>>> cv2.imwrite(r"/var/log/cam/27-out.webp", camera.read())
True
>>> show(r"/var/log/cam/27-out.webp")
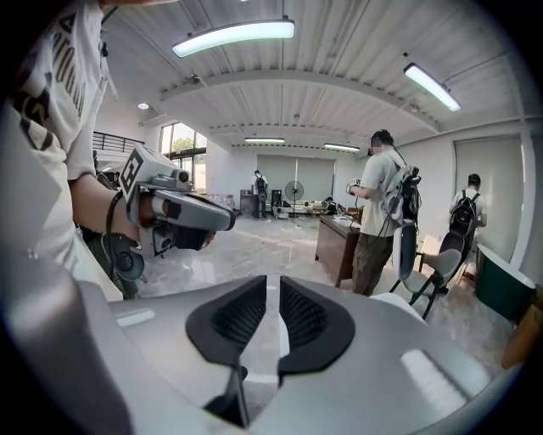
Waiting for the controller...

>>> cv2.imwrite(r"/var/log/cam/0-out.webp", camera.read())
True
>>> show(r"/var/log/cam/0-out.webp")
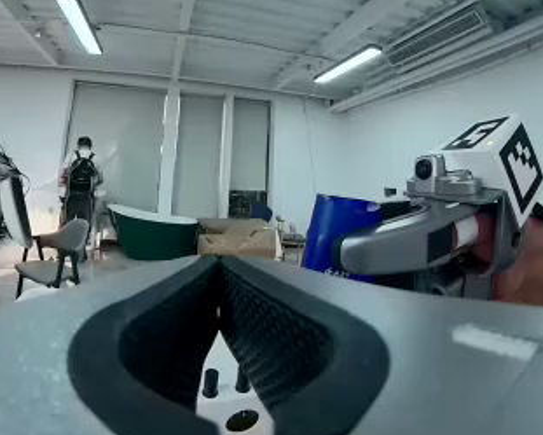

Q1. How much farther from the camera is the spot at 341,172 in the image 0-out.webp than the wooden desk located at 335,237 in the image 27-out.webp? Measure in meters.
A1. 3.82 m

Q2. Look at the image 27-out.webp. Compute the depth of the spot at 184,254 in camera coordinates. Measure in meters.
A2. 1.92 m

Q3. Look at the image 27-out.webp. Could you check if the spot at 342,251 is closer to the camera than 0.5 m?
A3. no

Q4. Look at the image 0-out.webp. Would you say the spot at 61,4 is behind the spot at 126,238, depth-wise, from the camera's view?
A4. no

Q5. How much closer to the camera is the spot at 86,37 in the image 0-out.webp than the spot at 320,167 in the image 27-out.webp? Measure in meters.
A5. 3.13 m

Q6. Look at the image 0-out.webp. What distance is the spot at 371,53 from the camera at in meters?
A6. 2.55 m

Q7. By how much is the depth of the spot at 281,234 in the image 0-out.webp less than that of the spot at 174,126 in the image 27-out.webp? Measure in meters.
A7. 1.72 m

